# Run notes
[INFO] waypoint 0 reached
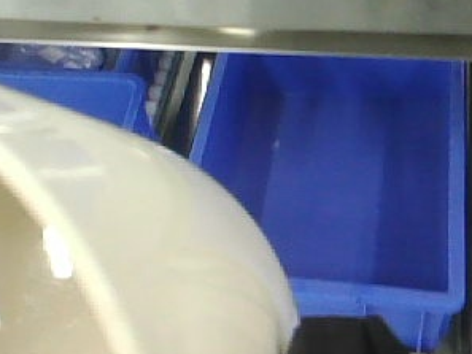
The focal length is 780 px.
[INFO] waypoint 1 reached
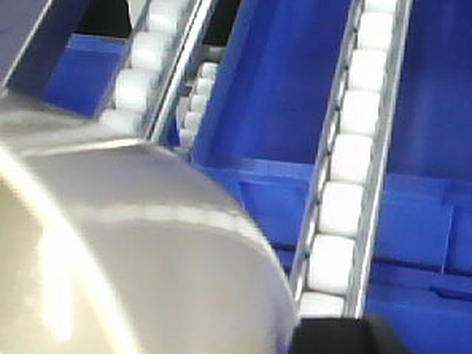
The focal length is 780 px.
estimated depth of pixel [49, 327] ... 6 in.
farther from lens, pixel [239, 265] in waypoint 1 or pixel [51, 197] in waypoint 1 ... Pixel [239, 265] in waypoint 1.
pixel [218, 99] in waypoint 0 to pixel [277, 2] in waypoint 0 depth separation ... 20 in.
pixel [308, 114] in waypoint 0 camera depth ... 49 in.
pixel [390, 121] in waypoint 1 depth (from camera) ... 18 in.
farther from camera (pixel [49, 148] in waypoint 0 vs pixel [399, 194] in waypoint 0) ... Pixel [399, 194] in waypoint 0.
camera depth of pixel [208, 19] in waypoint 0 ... 26 in.
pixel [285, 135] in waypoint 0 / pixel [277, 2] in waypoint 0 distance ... 24 in.
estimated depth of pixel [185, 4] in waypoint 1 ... 21 in.
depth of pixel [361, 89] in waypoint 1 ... 19 in.
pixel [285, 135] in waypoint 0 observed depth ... 48 in.
